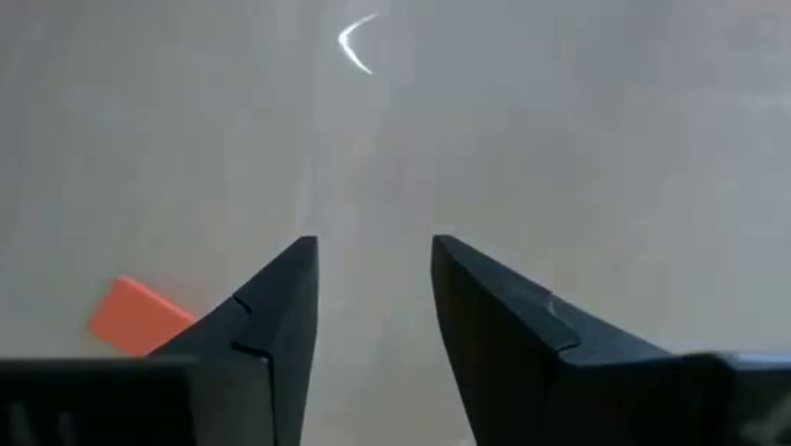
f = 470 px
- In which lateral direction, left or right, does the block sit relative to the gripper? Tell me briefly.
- Should be left.
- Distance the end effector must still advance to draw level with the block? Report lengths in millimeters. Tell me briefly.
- 101 mm along the approach axis.
